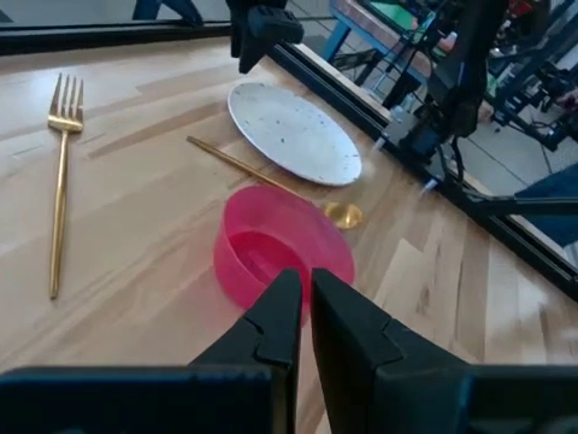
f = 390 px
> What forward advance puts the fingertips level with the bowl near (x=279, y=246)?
About 24.4 cm.
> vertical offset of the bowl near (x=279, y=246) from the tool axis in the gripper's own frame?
9.4 cm down.
